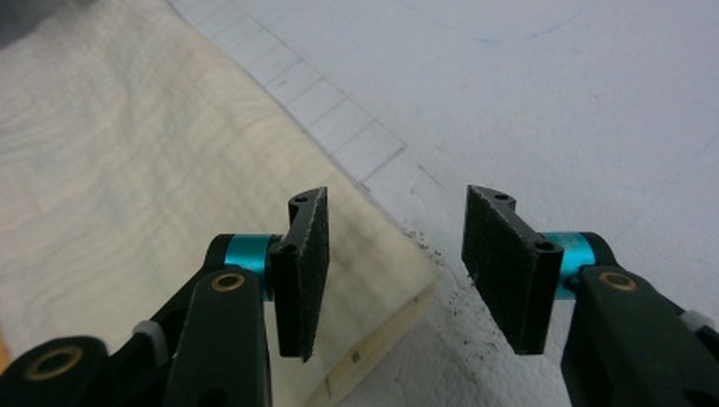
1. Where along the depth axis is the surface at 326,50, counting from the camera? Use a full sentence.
Measured from the camera, the surface at 326,50 is 18.4 centimetres away.
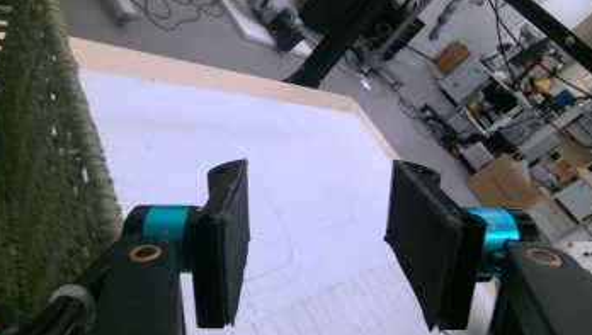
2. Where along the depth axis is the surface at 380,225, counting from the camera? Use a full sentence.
Measured from the camera, the surface at 380,225 is 47.9 centimetres away.
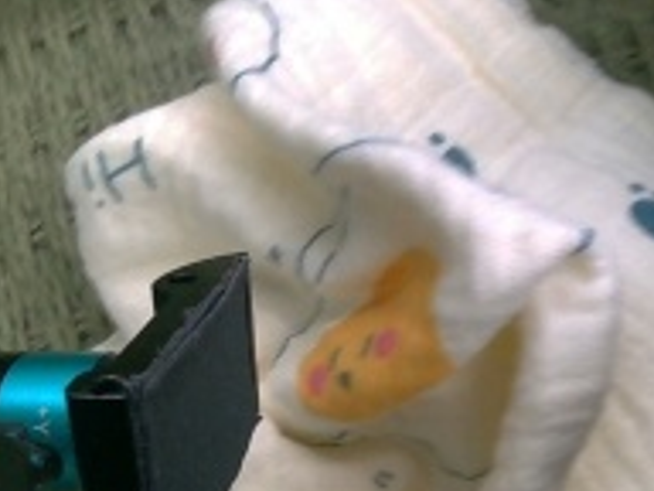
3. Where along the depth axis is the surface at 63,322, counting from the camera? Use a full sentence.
Measured from the camera, the surface at 63,322 is 17.7 centimetres away.
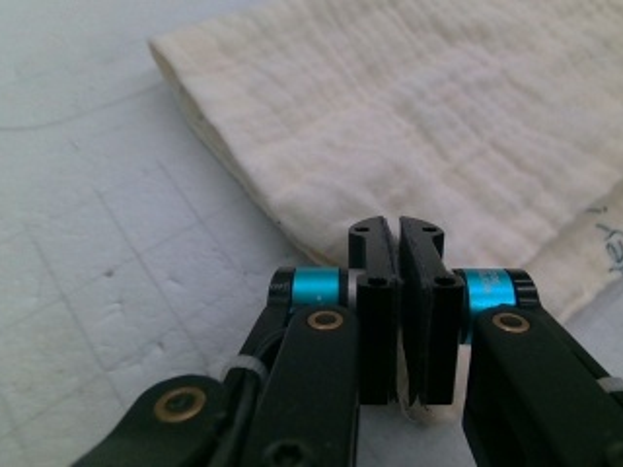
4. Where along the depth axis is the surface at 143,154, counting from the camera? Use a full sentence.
Measured from the camera, the surface at 143,154 is 13.8 centimetres away.
